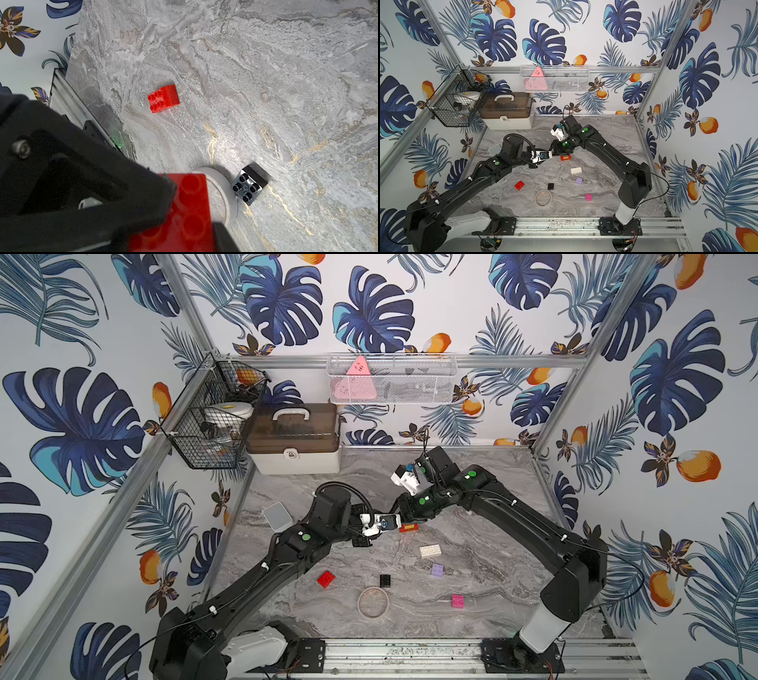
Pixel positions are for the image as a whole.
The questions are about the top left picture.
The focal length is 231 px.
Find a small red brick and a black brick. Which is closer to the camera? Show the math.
Small red brick: at (163, 98), depth ~ 37.2 cm
Black brick: at (248, 186), depth ~ 28.1 cm
Depths: 28.1 < 37.2
Closer: black brick
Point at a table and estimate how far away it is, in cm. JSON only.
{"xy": [282, 64], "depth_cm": 27.1}
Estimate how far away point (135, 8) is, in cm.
42.5
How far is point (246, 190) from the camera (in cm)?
28.7
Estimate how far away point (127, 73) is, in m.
0.451
